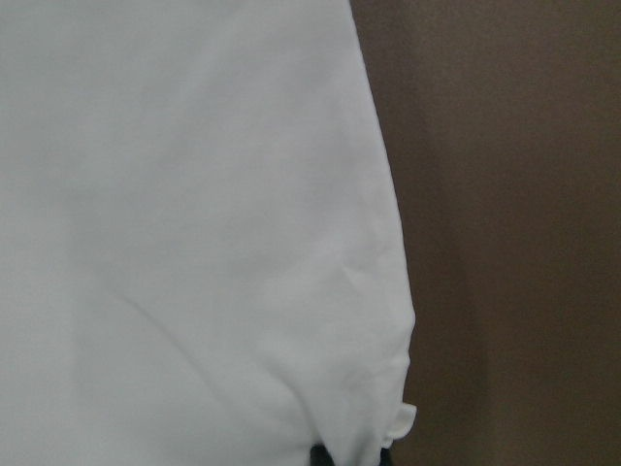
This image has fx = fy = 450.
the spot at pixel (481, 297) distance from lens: 16.0 cm
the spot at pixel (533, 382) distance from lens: 15.9 cm
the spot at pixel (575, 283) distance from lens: 15.9 cm
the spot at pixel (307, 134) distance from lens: 15.8 cm
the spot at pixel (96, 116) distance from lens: 16.3 cm
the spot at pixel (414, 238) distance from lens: 16.0 cm
